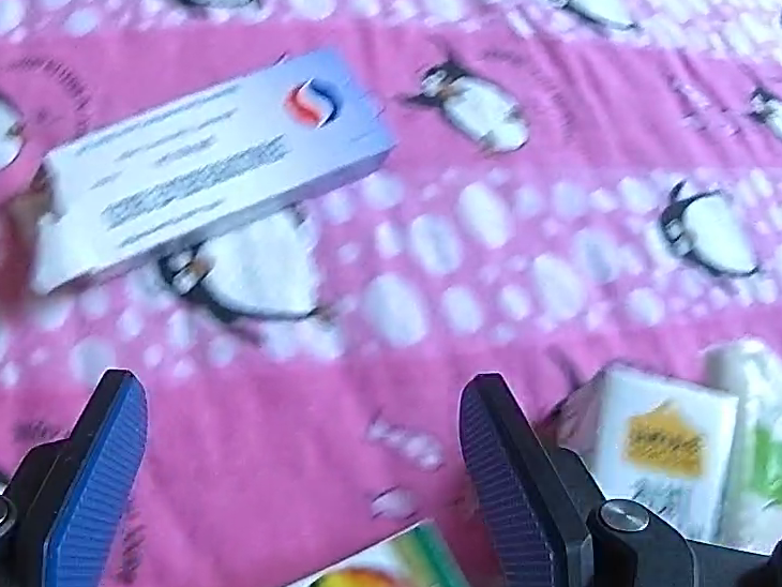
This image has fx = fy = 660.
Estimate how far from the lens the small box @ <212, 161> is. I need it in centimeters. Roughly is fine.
I'd estimate 20 cm.
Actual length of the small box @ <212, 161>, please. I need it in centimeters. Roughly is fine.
Probably 12 cm.
